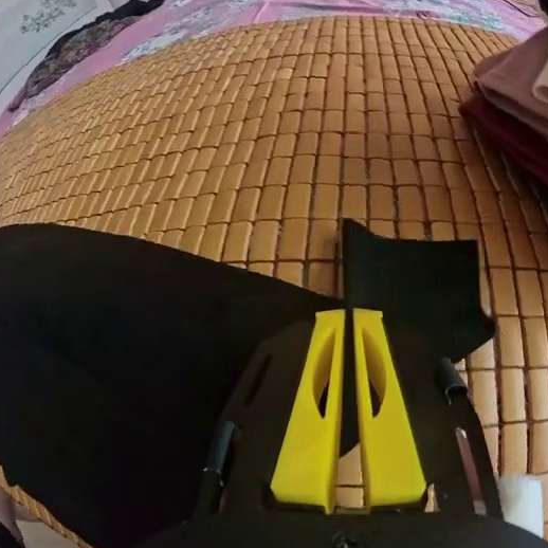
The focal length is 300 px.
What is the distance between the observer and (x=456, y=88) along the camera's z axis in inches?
10.34

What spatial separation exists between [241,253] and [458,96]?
0.28m

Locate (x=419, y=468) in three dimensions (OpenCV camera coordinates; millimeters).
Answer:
(30, 43, 51)

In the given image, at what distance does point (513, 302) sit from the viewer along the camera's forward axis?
0.15 m

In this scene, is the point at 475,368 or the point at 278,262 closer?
the point at 475,368

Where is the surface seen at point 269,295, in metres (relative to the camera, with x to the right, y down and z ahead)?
(-0.003, 0.014, 0.192)

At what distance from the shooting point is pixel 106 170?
33.5cm

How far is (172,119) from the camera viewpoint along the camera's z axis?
0.34 meters

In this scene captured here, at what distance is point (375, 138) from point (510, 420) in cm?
25.0

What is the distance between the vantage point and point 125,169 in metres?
0.32

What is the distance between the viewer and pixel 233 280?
202 millimetres

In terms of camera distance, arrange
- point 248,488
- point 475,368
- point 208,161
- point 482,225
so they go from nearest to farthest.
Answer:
point 248,488 < point 475,368 < point 482,225 < point 208,161

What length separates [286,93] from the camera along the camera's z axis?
304 millimetres

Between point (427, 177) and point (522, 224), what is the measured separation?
0.279 ft

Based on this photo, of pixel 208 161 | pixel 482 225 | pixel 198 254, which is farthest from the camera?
pixel 208 161

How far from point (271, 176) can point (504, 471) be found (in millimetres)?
276

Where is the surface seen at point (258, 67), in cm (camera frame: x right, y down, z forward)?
(-3.5, -27.2, 35.1)

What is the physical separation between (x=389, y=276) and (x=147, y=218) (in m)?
0.22

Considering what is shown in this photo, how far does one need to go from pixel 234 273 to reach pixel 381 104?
8.83 inches

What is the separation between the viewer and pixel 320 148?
9.91 inches

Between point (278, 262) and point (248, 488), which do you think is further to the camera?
point (278, 262)

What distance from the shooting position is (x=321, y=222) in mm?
215
